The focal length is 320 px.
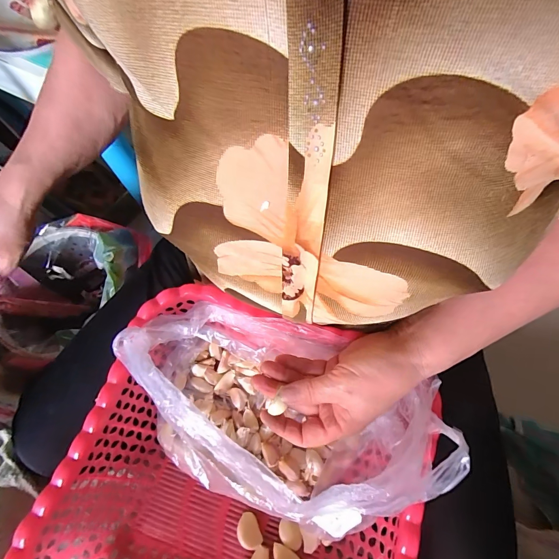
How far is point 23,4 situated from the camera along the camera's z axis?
2.031 ft

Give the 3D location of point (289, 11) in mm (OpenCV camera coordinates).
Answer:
(4, -111, 138)

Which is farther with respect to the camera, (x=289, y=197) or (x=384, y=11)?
(x=289, y=197)

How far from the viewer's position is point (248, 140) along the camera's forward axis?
0.613 ft

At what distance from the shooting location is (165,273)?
0.382 meters

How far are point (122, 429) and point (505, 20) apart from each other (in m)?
0.403

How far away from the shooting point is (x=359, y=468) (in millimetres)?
332

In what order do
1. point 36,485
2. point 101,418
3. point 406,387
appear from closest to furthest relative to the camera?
point 406,387
point 101,418
point 36,485

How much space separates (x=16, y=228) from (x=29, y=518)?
11.94 inches

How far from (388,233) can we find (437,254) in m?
0.032

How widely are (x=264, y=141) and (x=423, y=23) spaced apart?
8.8 centimetres

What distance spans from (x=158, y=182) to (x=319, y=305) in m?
0.148

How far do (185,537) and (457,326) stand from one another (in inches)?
13.05

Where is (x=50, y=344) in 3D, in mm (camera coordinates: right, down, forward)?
(-388, 111, 547)

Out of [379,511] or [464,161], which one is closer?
[464,161]

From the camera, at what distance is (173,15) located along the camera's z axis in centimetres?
16.2

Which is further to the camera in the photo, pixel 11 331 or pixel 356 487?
pixel 11 331

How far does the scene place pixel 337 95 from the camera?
0.508 feet

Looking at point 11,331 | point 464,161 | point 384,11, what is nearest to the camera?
point 384,11

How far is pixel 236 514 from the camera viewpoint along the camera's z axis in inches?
12.77

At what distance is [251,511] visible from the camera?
321mm

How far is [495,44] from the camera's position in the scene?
0.130 metres

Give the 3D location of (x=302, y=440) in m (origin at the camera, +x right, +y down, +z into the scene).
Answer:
(0.021, 0.140, 0.276)
